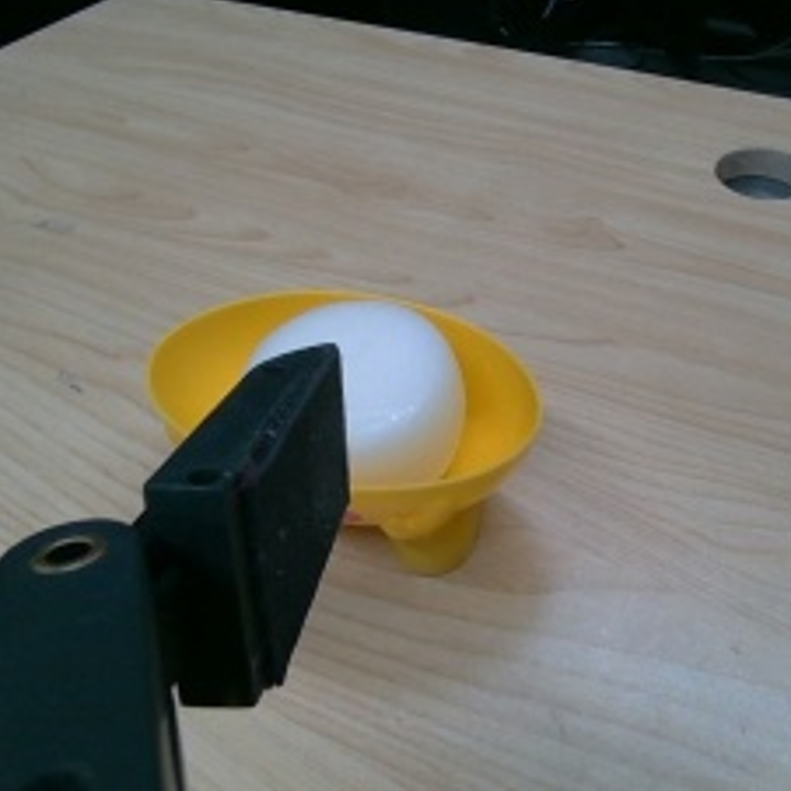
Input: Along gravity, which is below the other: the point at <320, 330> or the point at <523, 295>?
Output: point at <523, 295>
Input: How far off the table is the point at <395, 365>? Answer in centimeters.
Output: 6
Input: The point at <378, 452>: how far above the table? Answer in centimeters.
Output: 6
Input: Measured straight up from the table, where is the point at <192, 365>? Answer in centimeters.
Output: 5
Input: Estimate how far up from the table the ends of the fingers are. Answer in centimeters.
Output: 13
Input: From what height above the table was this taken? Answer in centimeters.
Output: 22
